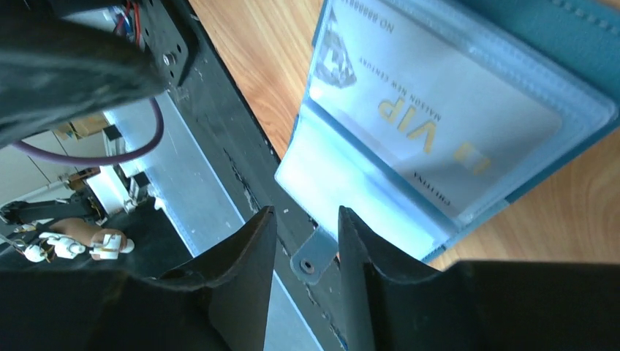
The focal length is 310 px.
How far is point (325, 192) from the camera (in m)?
0.180
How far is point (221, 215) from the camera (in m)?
0.379
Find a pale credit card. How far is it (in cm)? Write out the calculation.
Location: (448, 123)
Opposite edges: (317, 45), (511, 170)
Size in the image = sqrt((511 - 317)^2 + (170 - 45)^2) = 231 px
True size: about 8.7 cm
Distance from the camera = focal length * true size / size in the image = 310 * 8.7 / 231 = 11.7 cm
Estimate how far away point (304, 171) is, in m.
0.185
